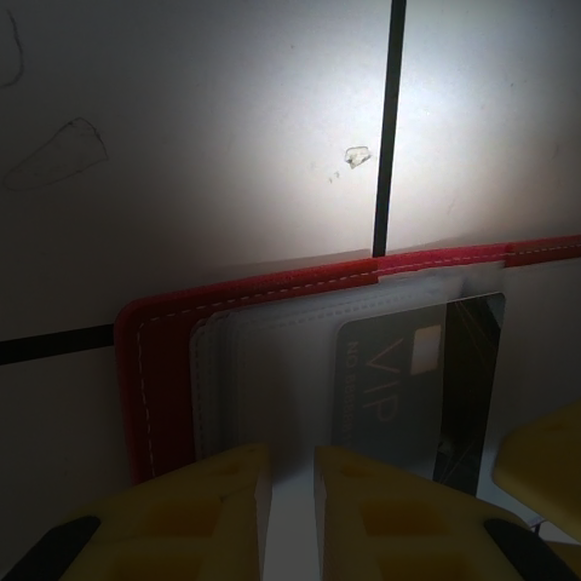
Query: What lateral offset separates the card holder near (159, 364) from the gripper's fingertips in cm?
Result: left by 2.2
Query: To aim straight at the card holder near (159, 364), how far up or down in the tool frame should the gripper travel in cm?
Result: up by 2.6
